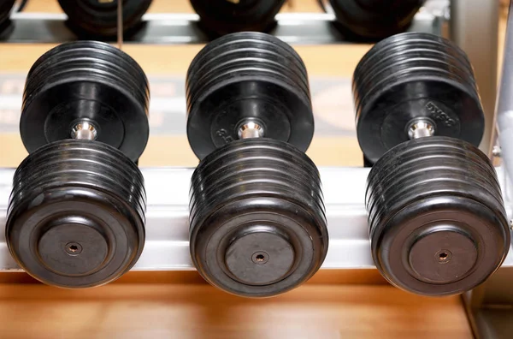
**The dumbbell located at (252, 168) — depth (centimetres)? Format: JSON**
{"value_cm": 150.8}

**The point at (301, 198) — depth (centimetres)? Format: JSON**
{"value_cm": 148.7}

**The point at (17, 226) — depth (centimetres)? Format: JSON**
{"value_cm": 150.7}

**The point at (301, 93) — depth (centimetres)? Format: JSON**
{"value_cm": 170.7}

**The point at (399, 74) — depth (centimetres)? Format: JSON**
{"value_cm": 169.0}

